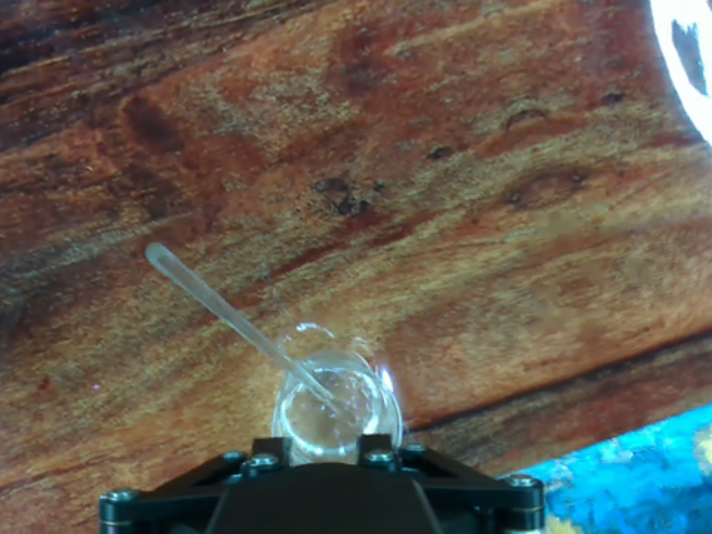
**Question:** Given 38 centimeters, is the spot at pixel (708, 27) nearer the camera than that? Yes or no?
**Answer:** no

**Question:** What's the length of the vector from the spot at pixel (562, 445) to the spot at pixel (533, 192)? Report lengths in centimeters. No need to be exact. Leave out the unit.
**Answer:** 21

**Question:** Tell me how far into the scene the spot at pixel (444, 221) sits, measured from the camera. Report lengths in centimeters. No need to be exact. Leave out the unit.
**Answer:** 55

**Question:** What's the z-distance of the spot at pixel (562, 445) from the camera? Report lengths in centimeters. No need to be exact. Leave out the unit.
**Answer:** 57

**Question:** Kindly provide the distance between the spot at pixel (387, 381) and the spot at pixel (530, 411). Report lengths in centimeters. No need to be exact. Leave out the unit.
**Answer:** 12

